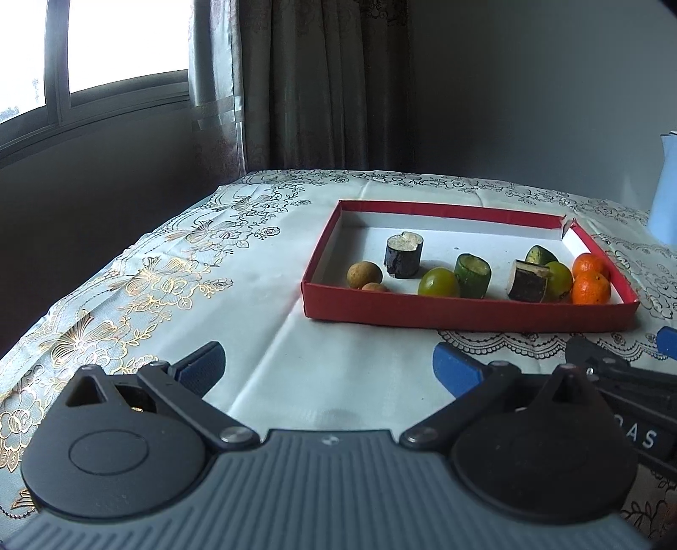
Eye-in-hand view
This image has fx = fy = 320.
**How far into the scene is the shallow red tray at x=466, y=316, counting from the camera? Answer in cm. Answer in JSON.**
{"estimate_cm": 21.6}

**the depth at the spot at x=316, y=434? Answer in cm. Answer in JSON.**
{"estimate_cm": 6.2}

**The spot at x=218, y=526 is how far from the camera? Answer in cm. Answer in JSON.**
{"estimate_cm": 3.5}

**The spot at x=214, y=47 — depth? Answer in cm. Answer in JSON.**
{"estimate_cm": 59.0}

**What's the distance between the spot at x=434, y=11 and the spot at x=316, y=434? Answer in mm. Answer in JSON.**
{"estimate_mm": 1469}

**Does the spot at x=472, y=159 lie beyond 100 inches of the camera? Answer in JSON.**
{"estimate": false}

